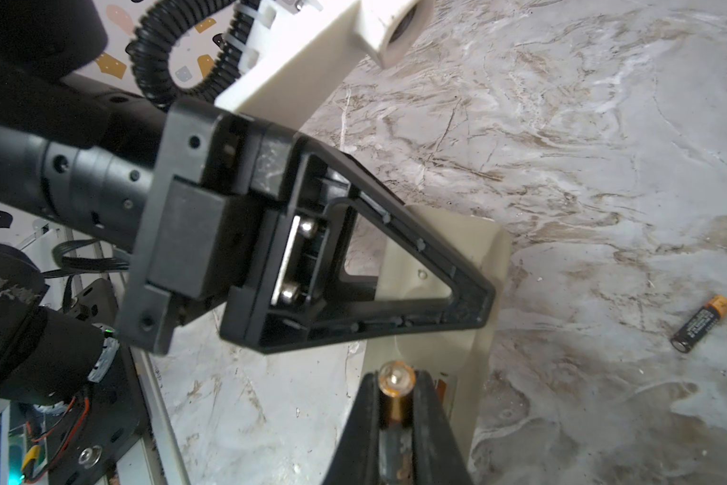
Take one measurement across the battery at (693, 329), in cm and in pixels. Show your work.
True span ≈ 4.5 cm
Edge pixels: (675, 348), (726, 298)
Apparent span = sqrt((726 - 675)^2 + (348 - 298)^2) = 71 px
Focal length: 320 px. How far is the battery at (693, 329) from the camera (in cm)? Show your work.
Distance from the camera = focal length * true span / apparent span = 320 * 4.5 / 71 = 20.3 cm
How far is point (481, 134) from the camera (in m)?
0.355
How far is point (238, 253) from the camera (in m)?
0.093
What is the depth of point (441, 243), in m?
0.110
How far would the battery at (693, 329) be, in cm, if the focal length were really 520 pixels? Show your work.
Distance from the camera = focal length * true span / apparent span = 520 * 4.5 / 71 = 33.0 cm
